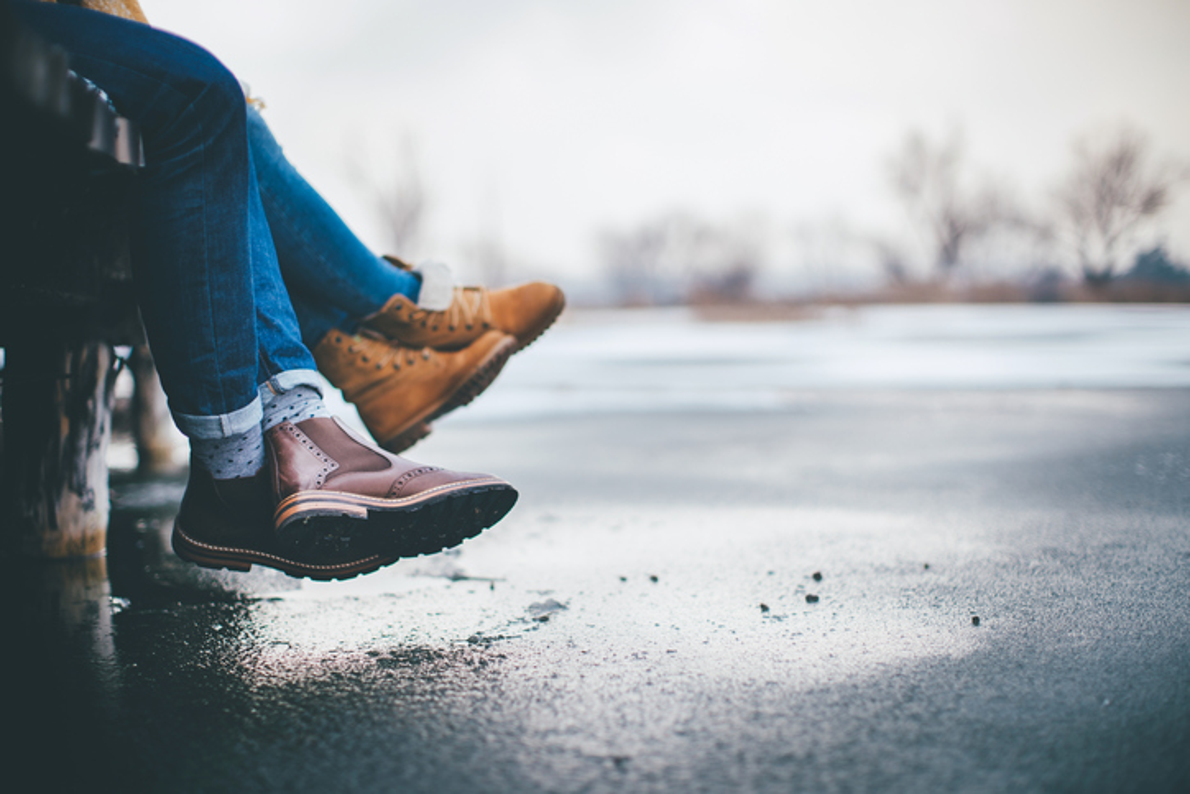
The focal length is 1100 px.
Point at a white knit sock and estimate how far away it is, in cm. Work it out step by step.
Pixel: (230, 454)
Edges: (193, 459), (263, 451)
Span in the image = √((263 - 193)² + (459 - 451)²) = 70 px
Real span ≈ 5.9 cm
Distance from the camera = focal length × real span / span in the image = 1100 × 5.9 / 70 = 92.7 cm
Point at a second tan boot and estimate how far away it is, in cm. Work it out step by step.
Pixel: (408, 380)
Edges: (332, 383), (498, 373)
Span in the image = √((498 - 332)² + (383 - 373)²) = 166 px
Real span ≈ 17.7 cm
Distance from the camera = focal length × real span / span in the image = 1100 × 17.7 / 166 = 117.3 cm
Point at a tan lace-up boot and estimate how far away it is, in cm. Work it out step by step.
Pixel: (469, 314)
Edges: (364, 323), (564, 306)
Span in the image = √((564 - 364)² + (323 - 306)²) = 201 px
Real span ≈ 22.0 cm
Distance from the camera = focal length × real span / span in the image = 1100 × 22.0 / 201 = 120.4 cm
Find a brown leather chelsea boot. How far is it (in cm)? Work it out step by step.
Pixel: (370, 493)
Edges: (268, 470), (502, 517)
Span in the image = √((502 - 268)² + (517 - 470)²) = 239 px
Real span ≈ 19.7 cm
Distance from the camera = focal length × real span / span in the image = 1100 × 19.7 / 239 = 90.7 cm
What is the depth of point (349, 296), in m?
1.113
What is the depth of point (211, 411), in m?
0.887
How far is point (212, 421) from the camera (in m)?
0.890
